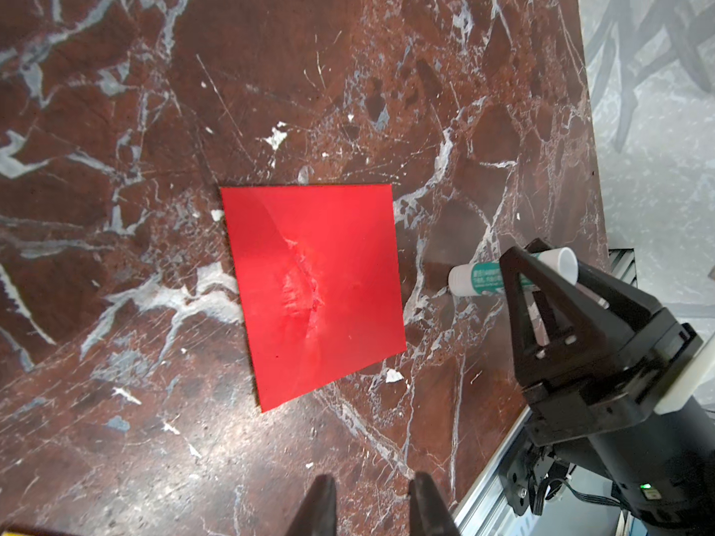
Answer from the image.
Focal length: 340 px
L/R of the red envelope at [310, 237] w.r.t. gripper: Left
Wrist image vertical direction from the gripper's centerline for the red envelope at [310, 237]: Up
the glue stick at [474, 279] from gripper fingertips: 19.7 centimeters
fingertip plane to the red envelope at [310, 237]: 12.5 centimeters
